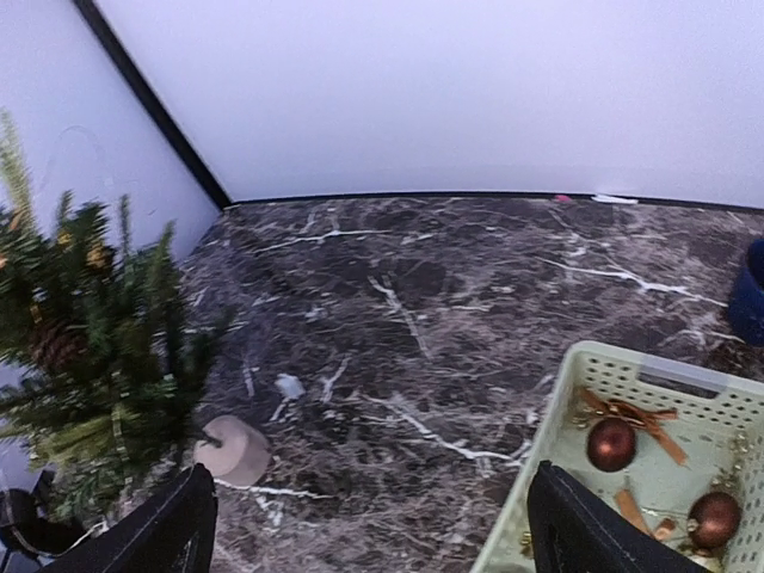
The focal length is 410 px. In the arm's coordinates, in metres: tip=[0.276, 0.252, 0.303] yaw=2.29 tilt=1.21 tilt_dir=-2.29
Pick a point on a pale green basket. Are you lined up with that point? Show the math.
Pale green basket: at (709, 423)
Going straight down, the gripper lands at: (485, 558)
Error right in the image ~ 0.230 m
Error up in the image ~ 0.067 m
Image right, in the arm's axes = (cos(yaw), sin(yaw)) = (cos(2.29), sin(2.29)) = (-0.659, 0.752)
Image up, in the arm's axes = (-sin(yaw), cos(yaw)) = (-0.752, -0.659)
Move = error right * image right + error up * image up = 0.230 * (-0.659, 0.752) + 0.067 * (-0.752, -0.659) = (-0.202, 0.129) m
Target = tip + move = (0.276, 0.252) + (-0.202, 0.129) = (0.074, 0.381) m
Distance to move = sqrt((-0.202)**2 + 0.129**2) = 0.240 m
Lined up (within 0.02 m)? 0.240 >= 0.02, so no
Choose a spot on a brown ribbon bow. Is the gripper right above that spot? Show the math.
Brown ribbon bow: at (646, 420)
Going straight down, the gripper lands at: (485, 558)
Error right in the image ~ 0.170 m
Error up in the image ~ 0.091 m
Image right, in the arm's axes = (cos(yaw), sin(yaw)) = (cos(2.29), sin(2.29)) = (-0.659, 0.752)
Image up, in the arm's axes = (-sin(yaw), cos(yaw)) = (-0.752, -0.659)
Move = error right * image right + error up * image up = 0.170 * (-0.659, 0.752) + 0.091 * (-0.752, -0.659) = (-0.180, 0.068) m
Target = tip + move = (0.276, 0.252) + (-0.180, 0.068) = (0.096, 0.320) m
Distance to move = sqrt((-0.180)**2 + 0.068**2) = 0.192 m
Lined up (within 0.02 m)? 0.192 >= 0.02, so no
